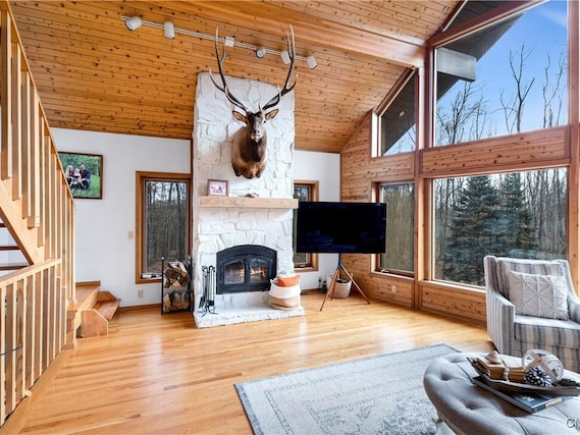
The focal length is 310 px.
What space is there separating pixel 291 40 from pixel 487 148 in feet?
9.50

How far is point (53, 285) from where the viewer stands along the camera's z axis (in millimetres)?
2588

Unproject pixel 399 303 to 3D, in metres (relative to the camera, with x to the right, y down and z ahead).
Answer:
(1.74, 1.37, 4.96)

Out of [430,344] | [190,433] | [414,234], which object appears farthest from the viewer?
[414,234]

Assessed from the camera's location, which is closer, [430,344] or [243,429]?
[243,429]

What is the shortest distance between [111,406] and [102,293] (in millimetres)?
2620

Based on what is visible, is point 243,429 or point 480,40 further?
point 480,40

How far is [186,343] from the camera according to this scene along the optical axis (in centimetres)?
324

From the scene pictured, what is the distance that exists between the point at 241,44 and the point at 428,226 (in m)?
3.72

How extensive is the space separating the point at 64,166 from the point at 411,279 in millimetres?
5343

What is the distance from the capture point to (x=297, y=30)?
12.8 feet

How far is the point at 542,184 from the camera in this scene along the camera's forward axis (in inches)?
144

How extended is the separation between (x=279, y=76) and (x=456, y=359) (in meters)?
4.04

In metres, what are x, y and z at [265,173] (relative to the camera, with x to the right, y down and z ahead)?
(-0.36, -0.63, 4.42)

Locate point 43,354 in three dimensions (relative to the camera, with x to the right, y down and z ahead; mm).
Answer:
(-2084, 1152, 2515)

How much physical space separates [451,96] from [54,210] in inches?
204

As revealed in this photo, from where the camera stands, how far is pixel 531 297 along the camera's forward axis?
10.0 ft

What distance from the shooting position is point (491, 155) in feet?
13.0

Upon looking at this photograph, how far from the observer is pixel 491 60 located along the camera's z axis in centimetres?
420

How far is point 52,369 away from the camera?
260cm

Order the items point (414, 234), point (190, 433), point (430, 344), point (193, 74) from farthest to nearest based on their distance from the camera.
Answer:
point (414, 234) → point (193, 74) → point (430, 344) → point (190, 433)

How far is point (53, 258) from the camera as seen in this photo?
8.81 feet

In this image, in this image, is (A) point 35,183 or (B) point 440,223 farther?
(B) point 440,223
